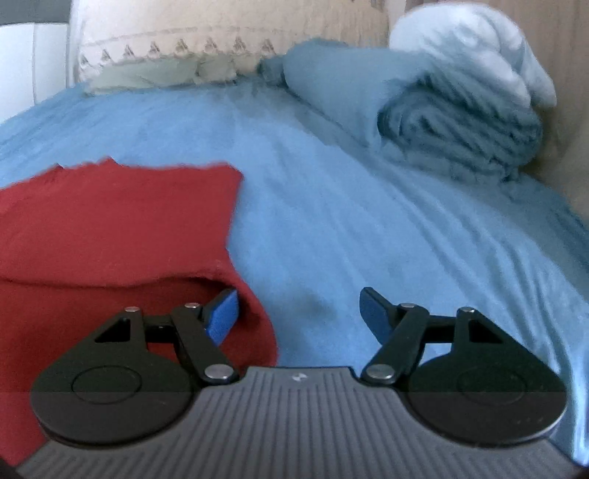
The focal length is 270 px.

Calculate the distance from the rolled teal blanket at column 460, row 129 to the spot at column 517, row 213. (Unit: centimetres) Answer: 17.9
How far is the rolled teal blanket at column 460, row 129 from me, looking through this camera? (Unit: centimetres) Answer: 39.9
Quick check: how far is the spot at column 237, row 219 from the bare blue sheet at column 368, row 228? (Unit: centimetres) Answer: 11.9
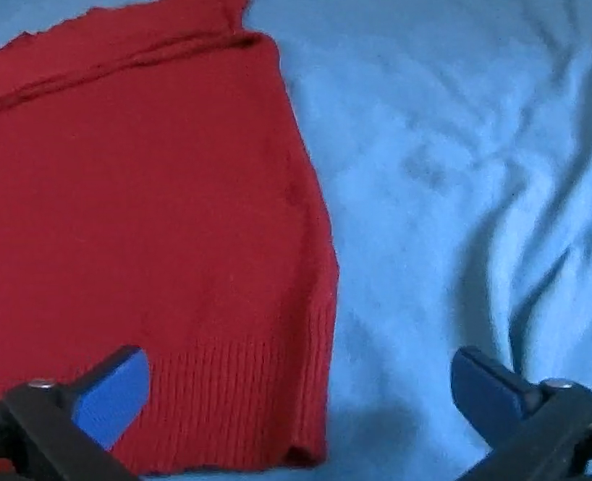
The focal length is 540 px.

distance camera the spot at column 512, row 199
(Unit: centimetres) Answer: 23.5
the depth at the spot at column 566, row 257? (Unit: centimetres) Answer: 20.4
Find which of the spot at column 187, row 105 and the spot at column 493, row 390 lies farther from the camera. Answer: spot at column 187, row 105
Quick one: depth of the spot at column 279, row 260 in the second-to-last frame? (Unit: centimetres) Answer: 19.7
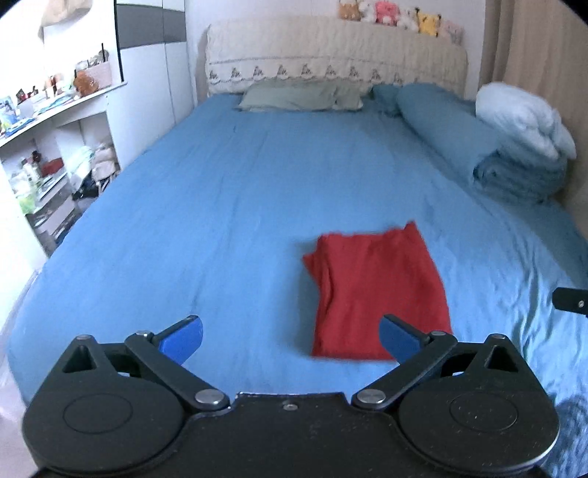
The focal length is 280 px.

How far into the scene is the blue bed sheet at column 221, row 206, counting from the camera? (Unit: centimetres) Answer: 61.0
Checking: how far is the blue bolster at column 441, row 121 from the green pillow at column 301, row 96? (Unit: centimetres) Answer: 73.0
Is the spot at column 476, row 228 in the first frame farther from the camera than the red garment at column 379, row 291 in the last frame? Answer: No
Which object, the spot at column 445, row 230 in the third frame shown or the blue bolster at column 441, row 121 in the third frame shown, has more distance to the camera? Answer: blue bolster at column 441, row 121 in the third frame shown
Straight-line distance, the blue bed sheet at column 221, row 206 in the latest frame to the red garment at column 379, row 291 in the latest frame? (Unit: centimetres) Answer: 40.0
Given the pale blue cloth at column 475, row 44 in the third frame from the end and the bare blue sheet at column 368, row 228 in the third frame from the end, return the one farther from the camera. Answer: pale blue cloth
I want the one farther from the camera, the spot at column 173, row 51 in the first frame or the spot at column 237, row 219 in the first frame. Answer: spot at column 173, row 51 in the first frame
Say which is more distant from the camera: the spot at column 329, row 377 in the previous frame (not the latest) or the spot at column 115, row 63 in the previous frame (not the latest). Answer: spot at column 115, row 63 in the previous frame (not the latest)
